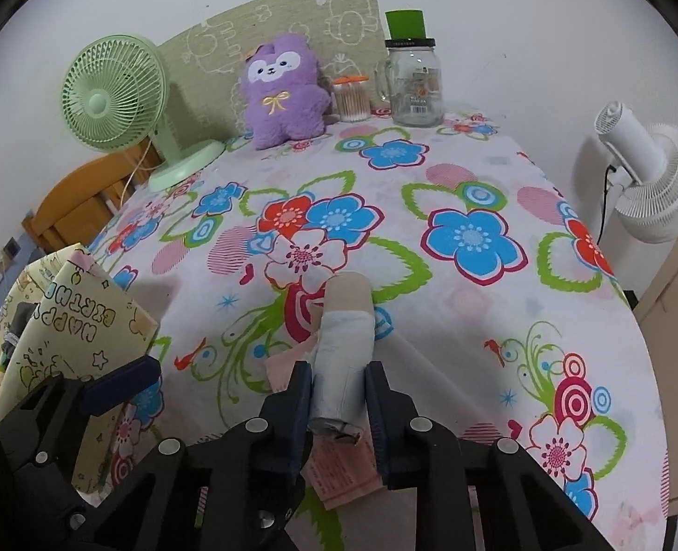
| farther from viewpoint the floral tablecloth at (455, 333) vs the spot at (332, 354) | floral tablecloth at (455, 333) |
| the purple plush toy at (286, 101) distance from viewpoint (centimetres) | 37 |
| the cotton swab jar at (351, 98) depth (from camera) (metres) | 0.41 |
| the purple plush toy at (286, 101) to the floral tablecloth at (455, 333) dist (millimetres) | 402 |
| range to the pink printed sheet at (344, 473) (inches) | 4 |
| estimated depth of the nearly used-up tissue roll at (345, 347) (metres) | 0.13 |
